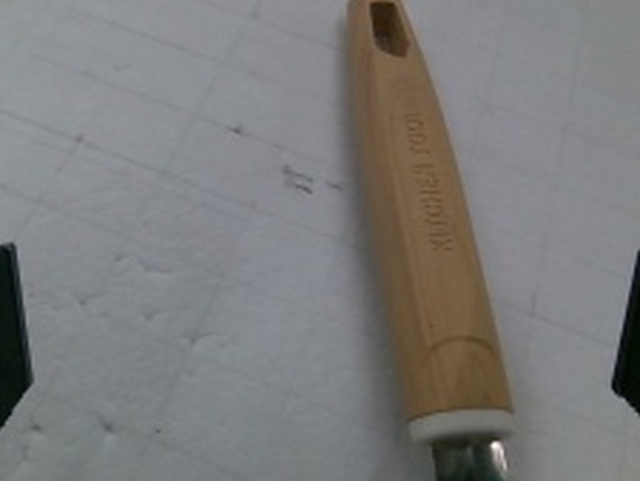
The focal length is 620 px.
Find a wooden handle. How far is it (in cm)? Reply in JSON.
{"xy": [433, 280], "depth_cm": 12.5}
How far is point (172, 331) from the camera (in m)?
0.136
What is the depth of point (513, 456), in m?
0.130
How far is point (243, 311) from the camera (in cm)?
13.9
